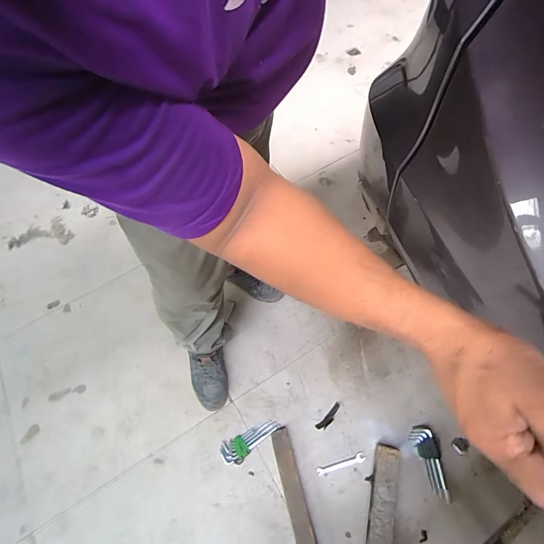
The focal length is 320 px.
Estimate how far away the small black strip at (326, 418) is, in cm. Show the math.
Edges: (340, 403), (316, 429)
Actual span across the view ≈ 10.1 cm
Span in pixels = √((340 − 316)² + (429 − 403)²) = 35 px
Depth = focal length × actual span ÷ span in pixels = 320 × 10.1 ÷ 35 = 92.3 cm
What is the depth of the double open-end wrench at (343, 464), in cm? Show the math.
Edges: (317, 473), (365, 456)
Actual span across the view ≈ 13.7 cm
Span in pixels = √((365 − 317)² + (473 − 456)²) = 51 px
Depth = focal length × actual span ÷ span in pixels = 320 × 13.7 ÷ 51 = 86.0 cm
